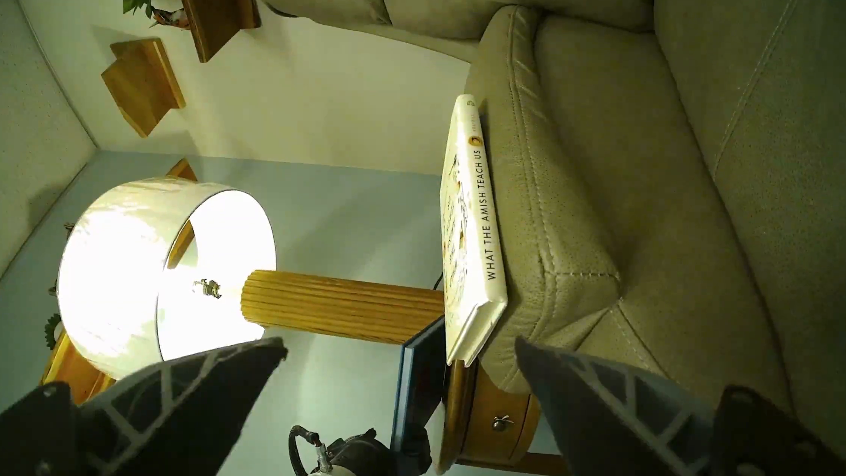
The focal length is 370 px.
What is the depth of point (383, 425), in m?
0.945
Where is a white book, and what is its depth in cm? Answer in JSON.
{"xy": [474, 219], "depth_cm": 23.1}
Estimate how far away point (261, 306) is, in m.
0.736
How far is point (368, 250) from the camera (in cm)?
130.6
